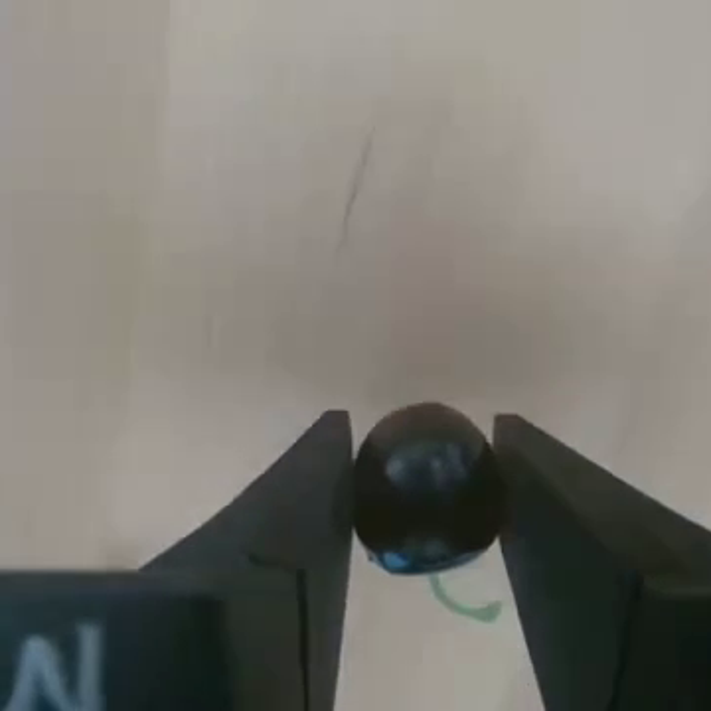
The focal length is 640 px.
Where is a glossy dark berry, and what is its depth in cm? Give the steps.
Pixel: (427, 473)
Endpoints: (417, 406), (435, 569)
Span in the image = √((435 − 417)² + (569 − 406)²) = 164 px
Actual span ≈ 2.3 cm
Distance from the camera = focal length × actual span / span in the image = 640 × 2.3 / 164 = 9.0 cm
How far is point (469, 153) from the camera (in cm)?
10.8
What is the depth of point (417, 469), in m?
0.09
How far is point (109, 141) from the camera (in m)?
0.11
